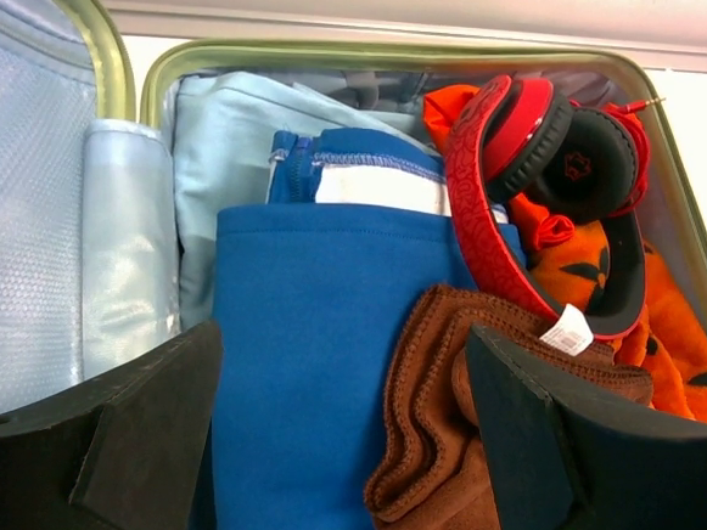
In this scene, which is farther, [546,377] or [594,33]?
[594,33]

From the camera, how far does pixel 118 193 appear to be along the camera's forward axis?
0.29 metres

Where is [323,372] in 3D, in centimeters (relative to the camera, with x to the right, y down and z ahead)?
(-1.7, 6.2, 27.2)

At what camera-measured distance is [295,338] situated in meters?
0.28

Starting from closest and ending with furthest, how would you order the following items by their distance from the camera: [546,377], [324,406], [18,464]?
[18,464] < [546,377] < [324,406]

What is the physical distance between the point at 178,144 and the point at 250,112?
0.190ft

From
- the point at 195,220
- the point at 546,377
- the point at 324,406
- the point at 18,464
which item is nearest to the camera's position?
the point at 18,464

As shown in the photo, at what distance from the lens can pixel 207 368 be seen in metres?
0.14

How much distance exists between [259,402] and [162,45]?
1.294ft

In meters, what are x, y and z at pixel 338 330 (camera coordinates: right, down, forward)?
(-0.008, 0.038, 0.277)

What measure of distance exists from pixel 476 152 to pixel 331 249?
0.349 feet

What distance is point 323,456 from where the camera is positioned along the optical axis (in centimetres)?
26.6

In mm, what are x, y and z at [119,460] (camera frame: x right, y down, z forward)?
(-43, 36, 87)

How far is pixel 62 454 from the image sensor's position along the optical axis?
0.07 meters

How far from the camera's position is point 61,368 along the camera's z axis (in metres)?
0.26

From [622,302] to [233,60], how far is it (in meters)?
0.33

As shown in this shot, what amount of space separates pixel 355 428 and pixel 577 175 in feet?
0.82

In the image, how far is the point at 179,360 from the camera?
0.377 ft

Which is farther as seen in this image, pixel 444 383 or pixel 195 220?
pixel 195 220

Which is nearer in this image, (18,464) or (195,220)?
(18,464)

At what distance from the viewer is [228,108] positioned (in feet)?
1.17

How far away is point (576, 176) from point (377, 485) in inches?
10.41

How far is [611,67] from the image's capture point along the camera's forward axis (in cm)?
41.3
